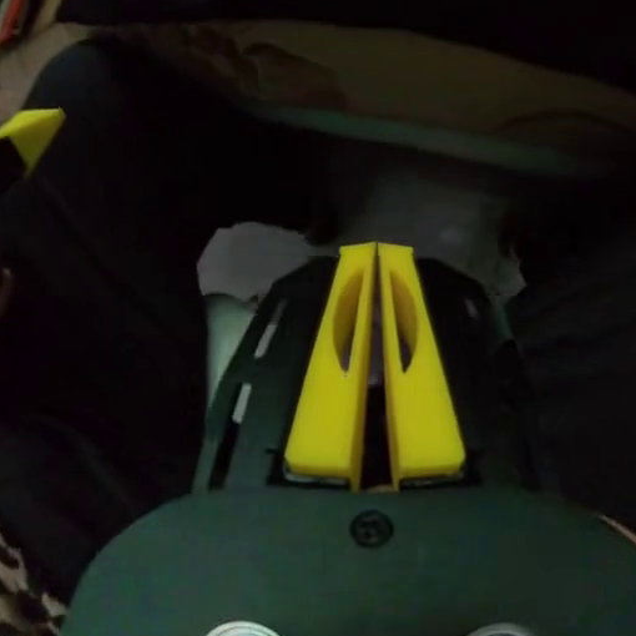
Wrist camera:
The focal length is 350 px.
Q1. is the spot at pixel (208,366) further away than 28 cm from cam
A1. yes

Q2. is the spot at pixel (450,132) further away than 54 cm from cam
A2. no

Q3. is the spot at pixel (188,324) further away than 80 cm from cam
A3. no

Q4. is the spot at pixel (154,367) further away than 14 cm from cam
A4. yes

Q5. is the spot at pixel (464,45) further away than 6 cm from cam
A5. yes

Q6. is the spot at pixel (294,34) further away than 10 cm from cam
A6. yes

